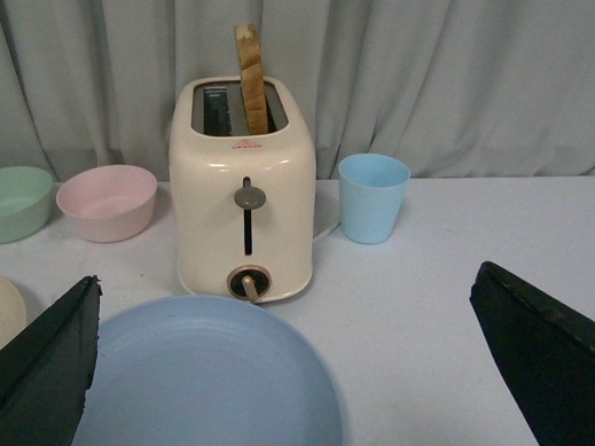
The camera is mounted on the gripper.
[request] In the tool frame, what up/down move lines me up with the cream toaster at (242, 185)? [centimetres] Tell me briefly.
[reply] Move 11.9 centimeters down.
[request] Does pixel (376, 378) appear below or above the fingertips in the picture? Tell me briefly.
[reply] Pixel (376, 378) appears below the fingertips in the picture.
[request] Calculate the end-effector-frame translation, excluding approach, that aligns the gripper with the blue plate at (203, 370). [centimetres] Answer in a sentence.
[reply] The lateral and vertical move bringing the gripper in line with the blue plate at (203, 370) is 3.1 centimeters to the left and 25.3 centimeters down.
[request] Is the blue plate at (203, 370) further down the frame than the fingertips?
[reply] Yes.
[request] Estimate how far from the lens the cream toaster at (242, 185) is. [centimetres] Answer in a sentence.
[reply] The photo places the cream toaster at (242, 185) at a depth of 36.4 centimeters.
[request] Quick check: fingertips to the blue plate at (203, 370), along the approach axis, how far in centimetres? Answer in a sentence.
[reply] The forward offset of the blue plate at (203, 370) from the gripper's fingertips along the tool axis is 16.5 centimeters.
